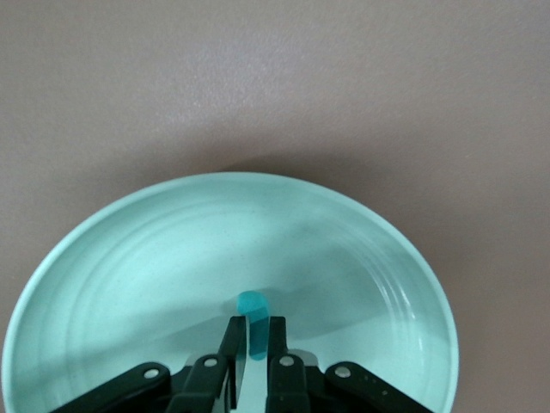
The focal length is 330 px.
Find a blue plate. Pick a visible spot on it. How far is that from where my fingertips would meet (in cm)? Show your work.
Where the fingertips would meet: pixel (256, 336), depth ≈ 16.4 cm
Blue plate: pixel (142, 286), depth ≈ 15.2 cm
Forward = object depth - fingertip depth = 15.2 - 16.4 = -1.2 cm
Right of the fingertips ≈ -5.2 cm
Down from the fingertips ≈ -2.8 cm
Total distance = √(forward² + right² + down²) = √((-1.2)² + (-5.2)² + (-2.8)²) = 6.0 cm
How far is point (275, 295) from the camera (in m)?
0.159
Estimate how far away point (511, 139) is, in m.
0.156
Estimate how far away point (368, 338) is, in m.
0.165
